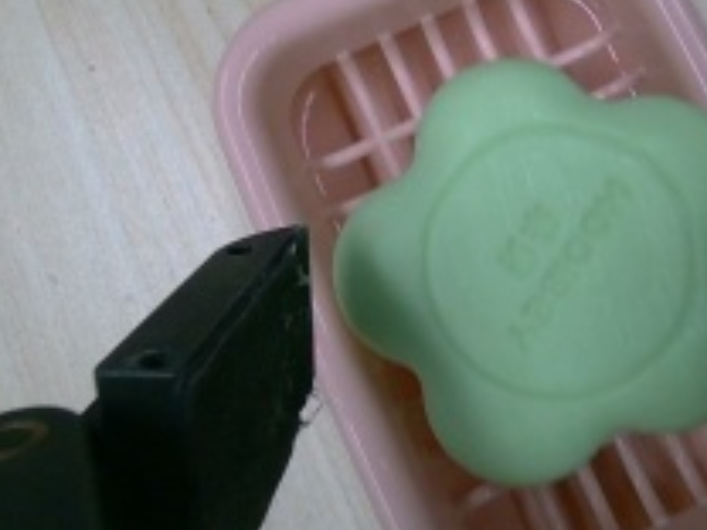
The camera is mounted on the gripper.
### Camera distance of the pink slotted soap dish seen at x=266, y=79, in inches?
5.2in

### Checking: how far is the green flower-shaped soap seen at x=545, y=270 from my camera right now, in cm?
10.3cm

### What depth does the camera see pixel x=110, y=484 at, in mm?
72mm

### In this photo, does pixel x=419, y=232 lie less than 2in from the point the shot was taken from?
no

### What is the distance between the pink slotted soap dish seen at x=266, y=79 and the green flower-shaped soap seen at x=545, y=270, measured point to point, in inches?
2.4in

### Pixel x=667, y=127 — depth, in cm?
10.4cm

